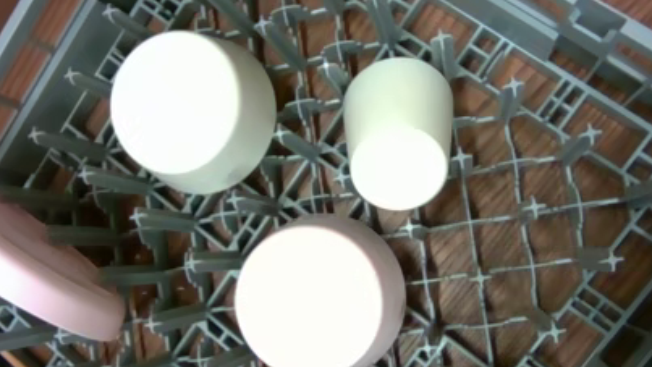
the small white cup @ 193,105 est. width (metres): 0.11
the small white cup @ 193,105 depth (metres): 0.35
